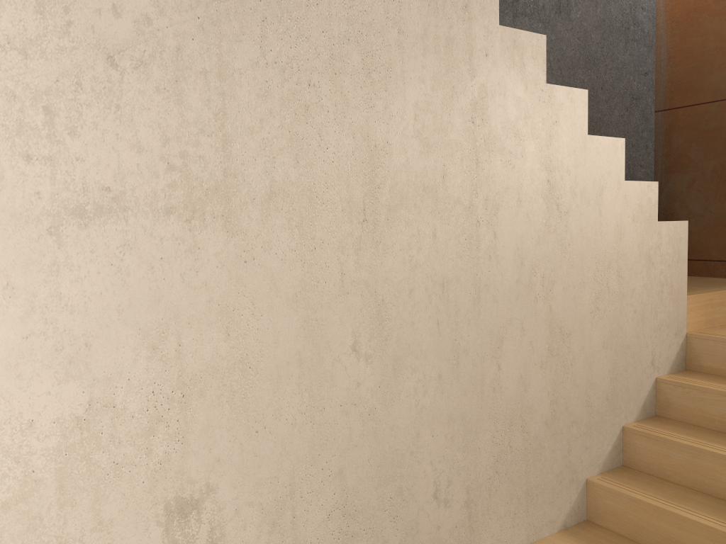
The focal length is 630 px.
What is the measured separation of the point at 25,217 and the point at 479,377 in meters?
1.55

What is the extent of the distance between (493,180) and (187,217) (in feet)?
3.73

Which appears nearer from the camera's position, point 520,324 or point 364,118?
point 364,118

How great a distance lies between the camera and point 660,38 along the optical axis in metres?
4.09

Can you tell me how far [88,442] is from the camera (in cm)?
156

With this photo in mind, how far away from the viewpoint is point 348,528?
2007 mm

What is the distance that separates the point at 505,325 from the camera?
2.35 m

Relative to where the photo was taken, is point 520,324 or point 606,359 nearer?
point 520,324

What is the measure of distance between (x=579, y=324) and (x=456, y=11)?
1320mm

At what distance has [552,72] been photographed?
11.8ft

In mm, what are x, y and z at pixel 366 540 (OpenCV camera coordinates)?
(10, 876, 2047)

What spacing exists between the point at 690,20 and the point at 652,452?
2.77 m

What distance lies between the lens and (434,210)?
2136 mm

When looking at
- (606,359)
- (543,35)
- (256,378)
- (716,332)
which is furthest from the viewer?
(716,332)

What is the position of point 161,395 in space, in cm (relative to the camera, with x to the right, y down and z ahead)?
(-53, 33, 166)

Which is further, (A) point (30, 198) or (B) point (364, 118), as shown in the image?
(B) point (364, 118)

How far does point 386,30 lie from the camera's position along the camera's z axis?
1991 millimetres

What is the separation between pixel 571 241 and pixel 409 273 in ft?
2.71

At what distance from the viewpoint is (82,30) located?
1510 mm

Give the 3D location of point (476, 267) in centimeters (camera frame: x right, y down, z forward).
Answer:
(41, -2, 226)

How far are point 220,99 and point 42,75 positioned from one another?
1.42 feet

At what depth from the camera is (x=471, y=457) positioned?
7.51ft

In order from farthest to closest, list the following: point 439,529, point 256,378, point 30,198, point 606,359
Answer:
point 606,359
point 439,529
point 256,378
point 30,198
